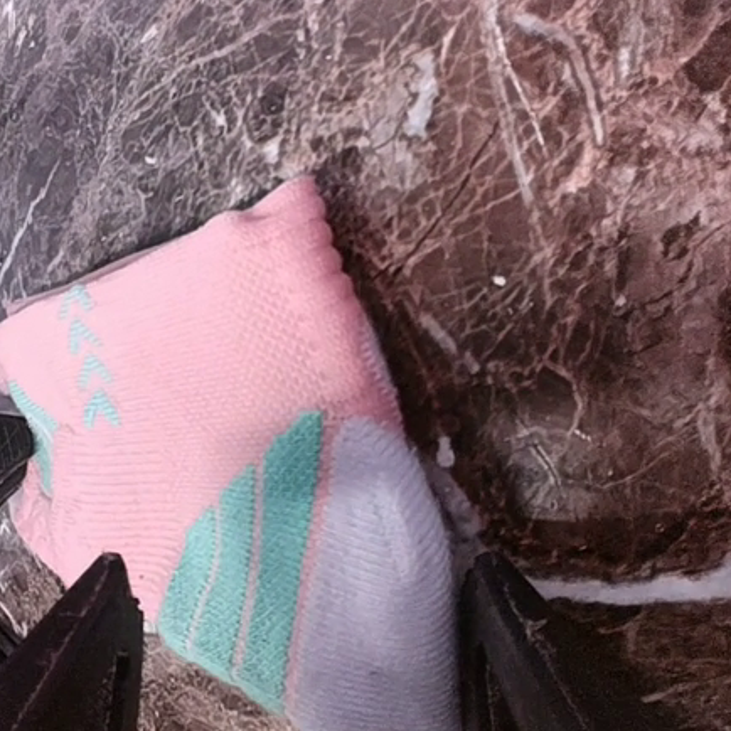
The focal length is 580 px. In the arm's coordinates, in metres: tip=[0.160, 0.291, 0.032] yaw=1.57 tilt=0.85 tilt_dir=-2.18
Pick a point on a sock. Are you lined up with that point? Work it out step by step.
Sock: pixel (202, 391)
Going straight down, the gripper lands at: (363, 543)
Error right in the picture ≈ -0.044 m
Error up in the picture ≈ 0.019 m
Picture right, in the arm's axes = (cos(yaw), sin(yaw)) = (cos(1.57), sin(1.57)) = (0.001, 1.000)
Picture up, in the arm's axes = (-sin(yaw), cos(yaw)) = (-1.000, 0.001)
Move = error right × picture right + error up × picture up = -0.044 × (0.001, 1.000) + 0.019 × (-1.000, 0.001) = (-0.019, -0.044) m
Target = tip + move = (0.160, 0.291) + (-0.019, -0.044) = (0.141, 0.247) m
Distance to move = √((-0.019)² + (-0.044)²) = 0.048 m
Lined up (within 0.02 m)? 0.048 ≥ 0.02, so no
